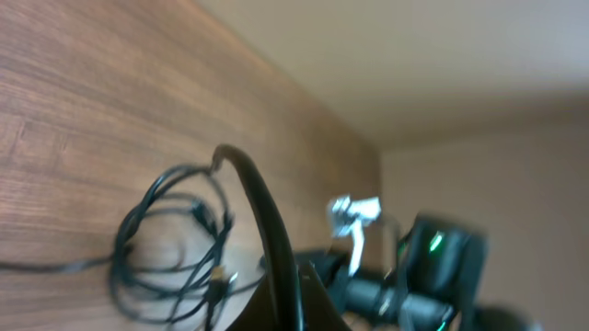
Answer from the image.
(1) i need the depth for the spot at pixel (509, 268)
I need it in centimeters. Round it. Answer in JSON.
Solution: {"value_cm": 77}
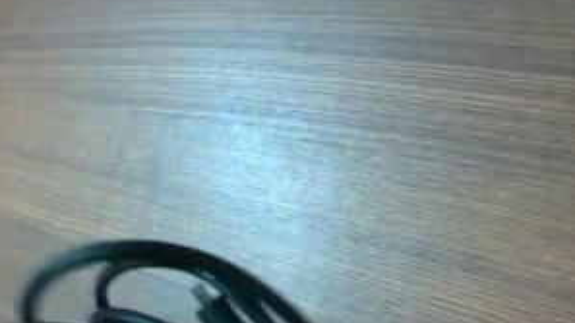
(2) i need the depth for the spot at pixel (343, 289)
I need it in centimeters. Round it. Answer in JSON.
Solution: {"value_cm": 33}
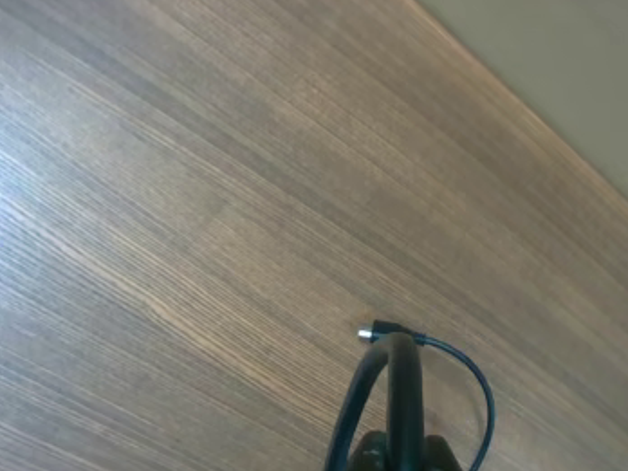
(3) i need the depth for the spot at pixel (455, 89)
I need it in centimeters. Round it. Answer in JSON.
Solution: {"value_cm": 55}
